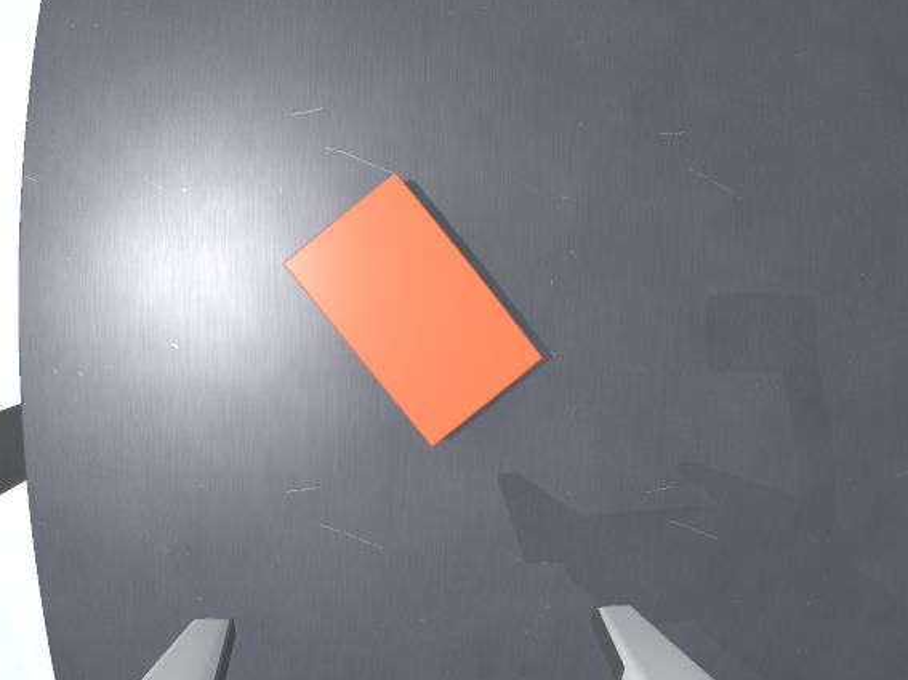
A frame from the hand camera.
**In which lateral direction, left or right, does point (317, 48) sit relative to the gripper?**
Left.

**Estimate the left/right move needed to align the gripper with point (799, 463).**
Right: 0.26m.

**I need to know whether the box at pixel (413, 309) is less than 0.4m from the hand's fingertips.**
Yes.

